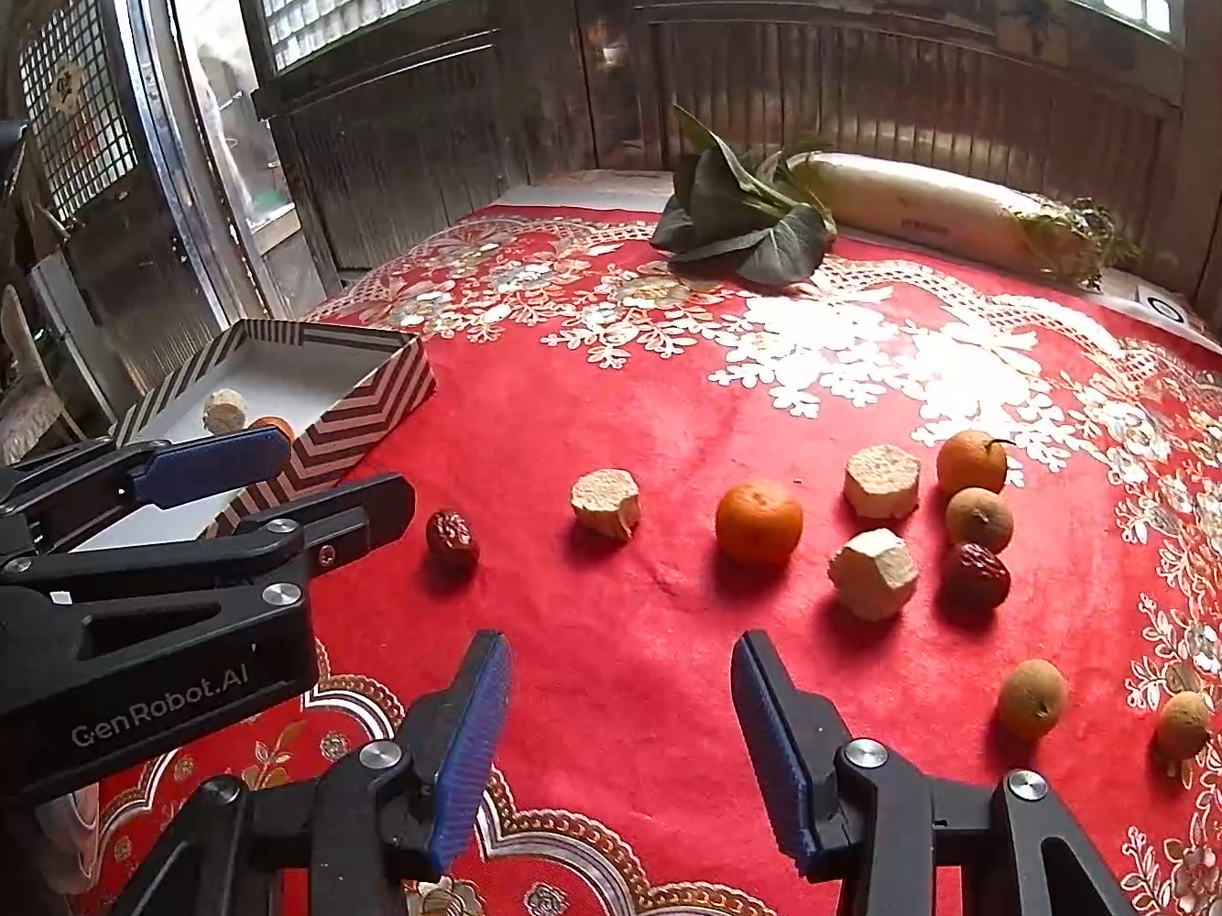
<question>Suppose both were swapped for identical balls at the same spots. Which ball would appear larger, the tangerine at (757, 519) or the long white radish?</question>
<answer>the tangerine</answer>
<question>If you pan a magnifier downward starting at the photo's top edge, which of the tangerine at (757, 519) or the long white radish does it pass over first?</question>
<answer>the long white radish</answer>
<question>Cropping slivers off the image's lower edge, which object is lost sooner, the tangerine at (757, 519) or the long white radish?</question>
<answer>the tangerine</answer>
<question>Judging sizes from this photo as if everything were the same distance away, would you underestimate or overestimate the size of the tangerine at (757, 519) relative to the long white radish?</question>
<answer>overestimate</answer>
